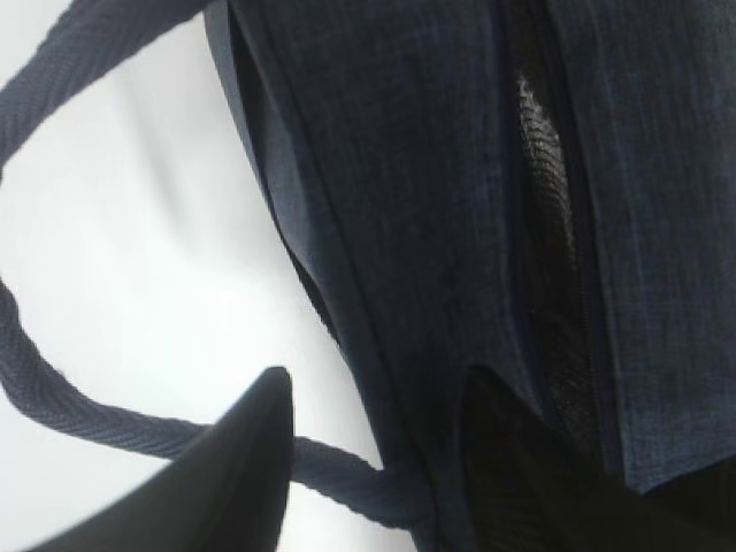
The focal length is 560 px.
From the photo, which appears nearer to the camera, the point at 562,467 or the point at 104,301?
the point at 562,467

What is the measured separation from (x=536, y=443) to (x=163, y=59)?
0.915 ft

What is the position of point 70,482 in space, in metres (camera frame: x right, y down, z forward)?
(-0.172, 0.130, 0.329)

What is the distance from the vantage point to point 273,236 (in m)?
0.316

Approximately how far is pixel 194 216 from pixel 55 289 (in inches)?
3.33

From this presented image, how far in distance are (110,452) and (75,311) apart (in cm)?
8.5

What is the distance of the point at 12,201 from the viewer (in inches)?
11.78

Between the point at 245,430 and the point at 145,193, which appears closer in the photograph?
the point at 245,430

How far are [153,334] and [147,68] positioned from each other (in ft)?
0.469

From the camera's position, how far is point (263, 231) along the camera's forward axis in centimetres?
31.5

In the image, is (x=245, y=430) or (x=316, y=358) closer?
(x=245, y=430)

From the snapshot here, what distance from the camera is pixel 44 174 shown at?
29.8 centimetres

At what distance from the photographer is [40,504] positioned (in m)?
0.329

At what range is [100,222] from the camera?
305mm

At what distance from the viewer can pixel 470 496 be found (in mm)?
108

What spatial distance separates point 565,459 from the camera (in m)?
0.081

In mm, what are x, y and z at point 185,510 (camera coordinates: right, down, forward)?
(-22, 31, 69)
